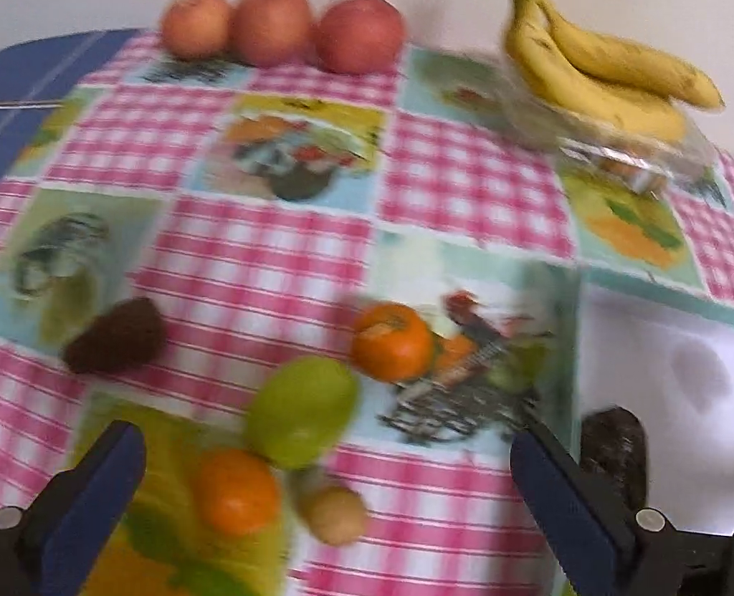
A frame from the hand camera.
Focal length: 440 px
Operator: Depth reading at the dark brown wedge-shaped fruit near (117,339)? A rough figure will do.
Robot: 7 inches.
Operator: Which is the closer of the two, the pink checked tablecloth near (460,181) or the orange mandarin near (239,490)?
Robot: The orange mandarin.
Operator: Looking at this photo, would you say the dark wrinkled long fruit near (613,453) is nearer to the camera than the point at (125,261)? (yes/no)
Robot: Yes.
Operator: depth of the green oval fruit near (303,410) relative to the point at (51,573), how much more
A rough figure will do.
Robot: 4 inches.
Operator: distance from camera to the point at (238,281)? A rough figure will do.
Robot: 9 inches.
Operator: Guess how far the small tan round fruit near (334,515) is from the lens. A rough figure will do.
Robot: 6 inches.
